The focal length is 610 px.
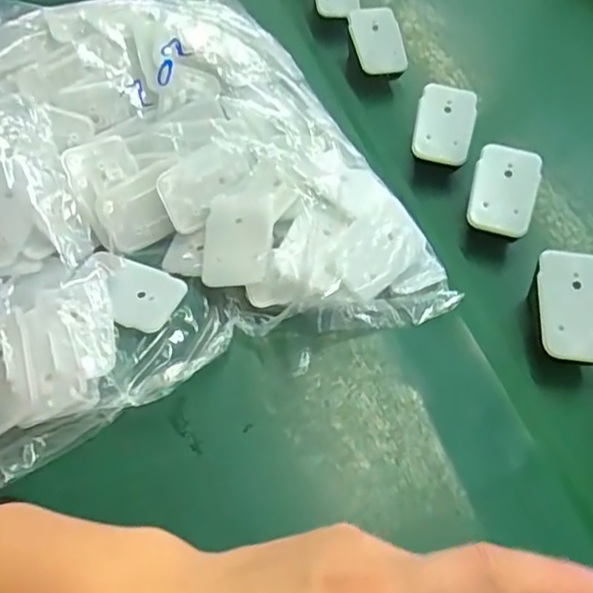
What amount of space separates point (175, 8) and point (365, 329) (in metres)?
0.26

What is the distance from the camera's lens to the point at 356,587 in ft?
0.60

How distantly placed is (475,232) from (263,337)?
170 millimetres

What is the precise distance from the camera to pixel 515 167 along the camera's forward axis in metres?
0.41

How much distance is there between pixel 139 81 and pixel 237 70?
0.214ft

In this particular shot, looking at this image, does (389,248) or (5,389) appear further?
(389,248)

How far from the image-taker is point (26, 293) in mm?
359

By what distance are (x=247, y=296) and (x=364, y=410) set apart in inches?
3.87

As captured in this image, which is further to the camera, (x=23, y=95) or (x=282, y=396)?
(x=23, y=95)

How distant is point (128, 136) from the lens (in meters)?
0.40

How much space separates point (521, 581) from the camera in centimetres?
18.5

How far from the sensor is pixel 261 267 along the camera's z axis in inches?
14.36

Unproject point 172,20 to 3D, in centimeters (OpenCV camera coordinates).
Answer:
(-8.4, -18.7, 41.6)

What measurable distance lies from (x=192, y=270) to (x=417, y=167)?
191 millimetres

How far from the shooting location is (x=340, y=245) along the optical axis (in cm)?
36.3

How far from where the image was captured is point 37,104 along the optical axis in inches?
15.54

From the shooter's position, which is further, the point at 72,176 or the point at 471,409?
the point at 72,176

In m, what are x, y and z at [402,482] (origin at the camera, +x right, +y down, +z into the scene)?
(0.055, 0.097, 0.316)

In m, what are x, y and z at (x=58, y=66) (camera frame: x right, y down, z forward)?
(-0.157, -0.152, 0.406)

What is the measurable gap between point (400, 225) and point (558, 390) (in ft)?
0.45

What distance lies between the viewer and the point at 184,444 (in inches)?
12.79
